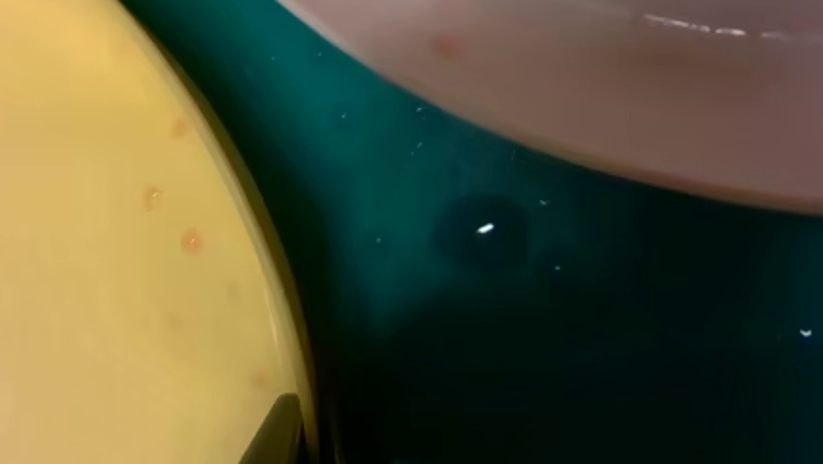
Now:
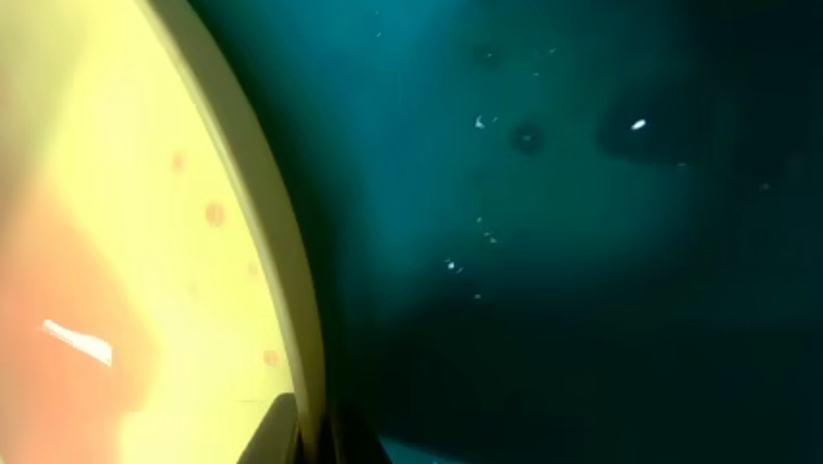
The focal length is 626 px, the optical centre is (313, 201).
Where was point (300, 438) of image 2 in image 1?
on the gripper
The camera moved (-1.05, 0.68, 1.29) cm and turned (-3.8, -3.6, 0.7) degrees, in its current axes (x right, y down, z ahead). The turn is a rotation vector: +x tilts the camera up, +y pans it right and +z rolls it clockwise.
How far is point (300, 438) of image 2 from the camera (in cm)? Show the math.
Same point in image 1: it moves with the camera, so can't triangulate
Depth ≈ 8.2 cm
